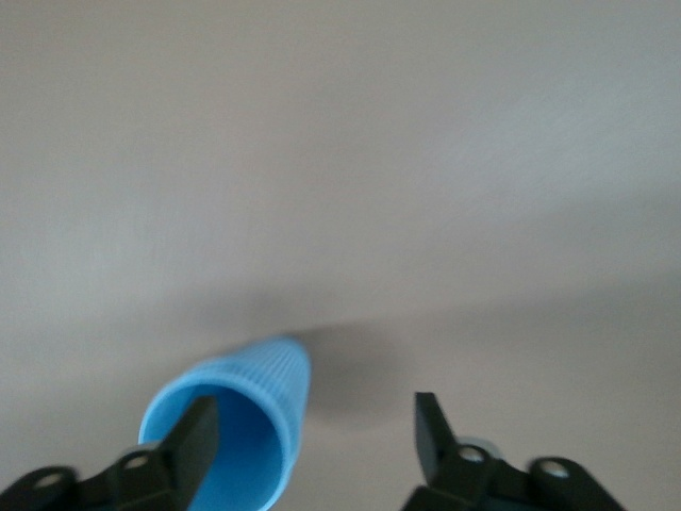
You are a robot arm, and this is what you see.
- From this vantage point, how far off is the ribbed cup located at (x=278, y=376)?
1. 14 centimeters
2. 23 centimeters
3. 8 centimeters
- 2
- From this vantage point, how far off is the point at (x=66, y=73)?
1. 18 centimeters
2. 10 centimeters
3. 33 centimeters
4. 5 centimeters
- 3
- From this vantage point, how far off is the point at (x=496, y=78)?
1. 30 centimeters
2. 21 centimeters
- 1
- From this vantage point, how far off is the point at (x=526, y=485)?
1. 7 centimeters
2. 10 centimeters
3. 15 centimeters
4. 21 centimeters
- 2
